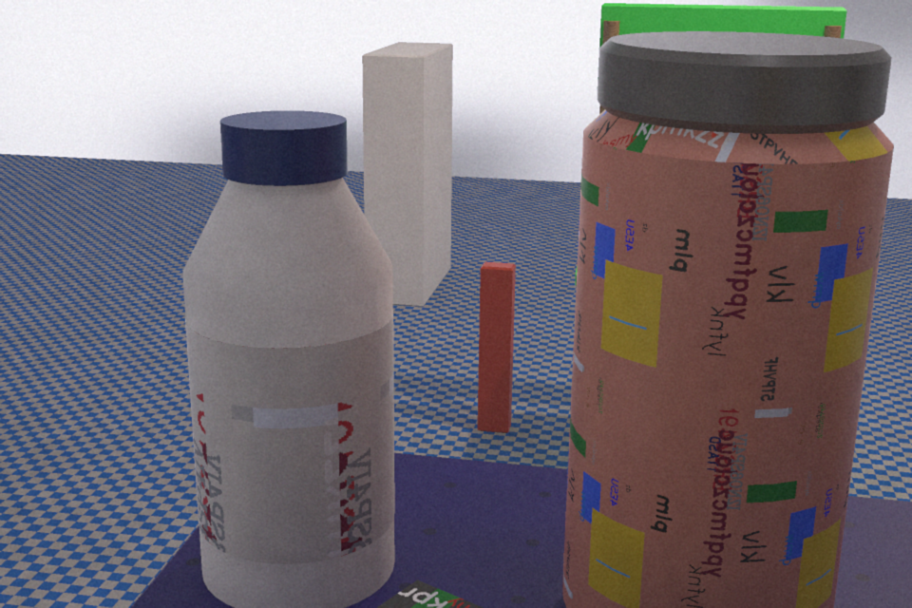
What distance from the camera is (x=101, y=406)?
241.9 centimetres

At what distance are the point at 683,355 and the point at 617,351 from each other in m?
0.02

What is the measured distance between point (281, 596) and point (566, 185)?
441.0cm

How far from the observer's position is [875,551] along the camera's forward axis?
1.045 ft

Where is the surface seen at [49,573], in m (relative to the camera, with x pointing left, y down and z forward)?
(0.638, 0.423, 1.786)

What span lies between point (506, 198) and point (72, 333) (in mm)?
1991

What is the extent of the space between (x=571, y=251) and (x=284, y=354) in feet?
11.24

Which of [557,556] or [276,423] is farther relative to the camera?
[557,556]

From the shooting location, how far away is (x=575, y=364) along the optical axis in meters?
0.26

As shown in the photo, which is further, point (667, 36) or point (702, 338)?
point (667, 36)

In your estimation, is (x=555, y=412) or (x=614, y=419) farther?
(x=555, y=412)

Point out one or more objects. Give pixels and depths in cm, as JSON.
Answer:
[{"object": "jar", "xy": [722, 317], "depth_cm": 22.8}]

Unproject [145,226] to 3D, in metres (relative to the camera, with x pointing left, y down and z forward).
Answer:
(1.066, -0.266, 3.906)

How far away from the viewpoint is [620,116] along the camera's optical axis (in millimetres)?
237

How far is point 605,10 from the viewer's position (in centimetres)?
201.6

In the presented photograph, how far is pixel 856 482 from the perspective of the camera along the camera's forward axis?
2119 mm

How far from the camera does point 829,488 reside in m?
0.25

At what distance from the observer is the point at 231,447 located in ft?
0.90
